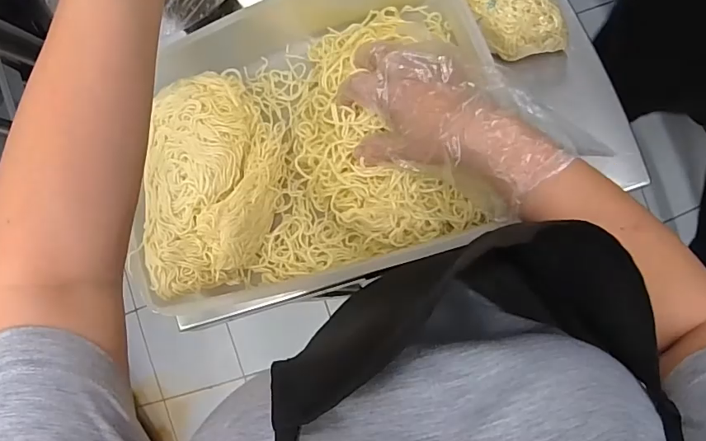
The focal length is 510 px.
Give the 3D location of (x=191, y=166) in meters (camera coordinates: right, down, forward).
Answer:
(-0.137, -0.048, 0.420)

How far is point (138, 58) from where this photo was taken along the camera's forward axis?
227 mm

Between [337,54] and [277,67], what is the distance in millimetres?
80

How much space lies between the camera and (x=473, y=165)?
326 mm

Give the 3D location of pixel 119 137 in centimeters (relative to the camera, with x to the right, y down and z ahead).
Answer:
(-11.0, -4.2, 22.2)

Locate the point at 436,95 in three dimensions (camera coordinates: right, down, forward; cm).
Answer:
(6.1, -8.8, 34.8)

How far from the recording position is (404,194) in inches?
15.84

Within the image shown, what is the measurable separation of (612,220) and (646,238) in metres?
0.025

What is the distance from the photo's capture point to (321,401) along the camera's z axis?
18.8 cm

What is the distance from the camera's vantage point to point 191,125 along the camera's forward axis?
1.381ft

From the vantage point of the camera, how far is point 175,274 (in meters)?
0.420

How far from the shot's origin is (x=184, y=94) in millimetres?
424

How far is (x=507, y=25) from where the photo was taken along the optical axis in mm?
399

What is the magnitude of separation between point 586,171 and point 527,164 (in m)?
0.040

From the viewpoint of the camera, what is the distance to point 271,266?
18.41 inches
